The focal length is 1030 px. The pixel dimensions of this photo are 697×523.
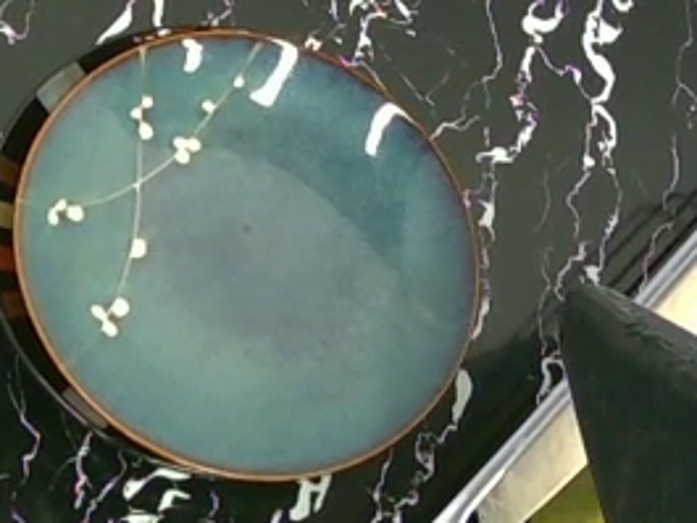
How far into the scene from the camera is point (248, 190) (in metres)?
0.488

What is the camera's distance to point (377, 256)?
0.496 metres

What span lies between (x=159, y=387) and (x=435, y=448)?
140mm

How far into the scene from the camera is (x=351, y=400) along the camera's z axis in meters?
0.458

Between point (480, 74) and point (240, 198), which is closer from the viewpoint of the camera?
point (240, 198)

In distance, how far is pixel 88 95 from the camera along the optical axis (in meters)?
0.455

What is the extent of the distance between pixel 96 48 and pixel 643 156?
318 mm

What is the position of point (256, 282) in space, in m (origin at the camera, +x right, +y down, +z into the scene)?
(-0.043, 0.009, 0.473)

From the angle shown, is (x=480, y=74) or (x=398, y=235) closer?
(x=398, y=235)

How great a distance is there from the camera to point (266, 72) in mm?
500

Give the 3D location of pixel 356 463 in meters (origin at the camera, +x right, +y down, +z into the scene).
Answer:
(0.003, 0.092, 0.477)

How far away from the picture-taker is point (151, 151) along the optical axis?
0.473 meters

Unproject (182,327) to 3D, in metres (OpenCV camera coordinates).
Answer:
(-0.073, 0.028, 0.451)

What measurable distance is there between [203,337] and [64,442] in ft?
0.242

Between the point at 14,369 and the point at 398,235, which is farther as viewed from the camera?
the point at 398,235

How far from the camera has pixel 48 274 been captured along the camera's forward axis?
42.3cm

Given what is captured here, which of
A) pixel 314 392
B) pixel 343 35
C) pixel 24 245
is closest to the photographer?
pixel 24 245

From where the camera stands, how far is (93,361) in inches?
16.47

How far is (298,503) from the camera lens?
1.513ft

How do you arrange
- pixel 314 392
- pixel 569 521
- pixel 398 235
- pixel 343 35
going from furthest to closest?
pixel 343 35, pixel 398 235, pixel 314 392, pixel 569 521

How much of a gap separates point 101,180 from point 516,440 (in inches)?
8.28

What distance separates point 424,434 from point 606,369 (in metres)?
0.364

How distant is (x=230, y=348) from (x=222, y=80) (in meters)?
0.132
